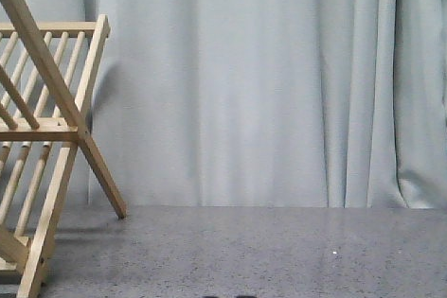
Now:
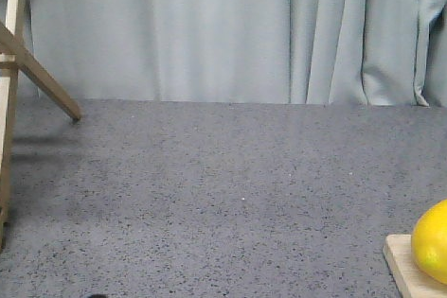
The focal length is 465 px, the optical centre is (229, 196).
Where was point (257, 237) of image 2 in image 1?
[304, 297]
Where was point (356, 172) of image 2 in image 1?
[405, 252]
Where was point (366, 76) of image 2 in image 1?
[403, 181]
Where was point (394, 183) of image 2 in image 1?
out of view
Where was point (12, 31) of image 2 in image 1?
[79, 108]
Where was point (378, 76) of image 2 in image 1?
[414, 180]
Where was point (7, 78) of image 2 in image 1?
[67, 149]
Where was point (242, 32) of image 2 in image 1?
[280, 140]
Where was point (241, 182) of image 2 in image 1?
[283, 257]
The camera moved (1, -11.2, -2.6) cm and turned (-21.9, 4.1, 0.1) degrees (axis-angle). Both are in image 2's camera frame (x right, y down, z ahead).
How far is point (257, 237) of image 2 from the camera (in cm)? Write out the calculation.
Match in image 1: (304, 297)
Lens distortion: small
Corrected for the turn = (304, 297) rotated by (21.9, -4.1, -0.1) degrees = (269, 117)
Shift in y = 117 - 237 = -120 px
Pixels from centre = 117 - 196 = -79 px
Depth = (focal length * move down - pixels from centre * move ahead) / shift = (465 * (-11.2) - (-79) * (-2.6)) / (-120) = (-5208 - 205.4) / (-120) = -5413.4 / (-120) = 45.1 cm
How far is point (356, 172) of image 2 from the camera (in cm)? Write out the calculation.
Match in image 1: (405, 252)
Lens distortion: small
Corrected for the turn = (405, 252) rotated by (21.9, -4.1, -0.1) degrees = (372, 72)
Shift in y = 72 - 172 = -100 px
Pixels from centre = 72 - 196 = -124 px
Depth = (focal length * move down - pixels from centre * move ahead) / shift = (465 * (-11.2) - (-124) * (-2.6)) / (-100) = (-5208 - 322.4) / (-100) = -5530.4 / (-100) = 55.3 cm
